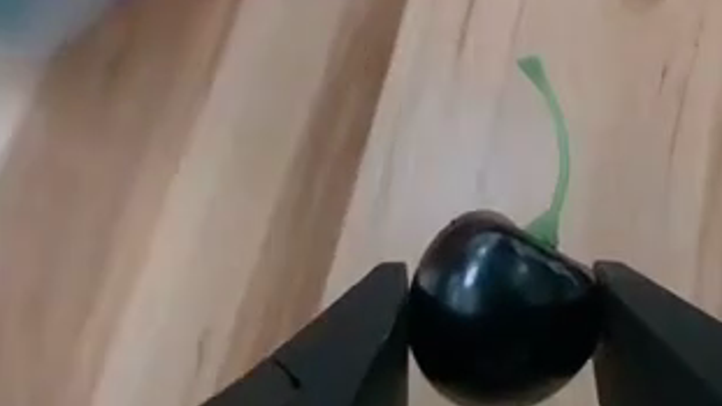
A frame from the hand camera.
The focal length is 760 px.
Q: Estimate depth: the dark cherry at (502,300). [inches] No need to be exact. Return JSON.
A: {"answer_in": 4}
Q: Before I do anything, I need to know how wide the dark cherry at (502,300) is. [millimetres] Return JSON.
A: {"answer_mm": 25}
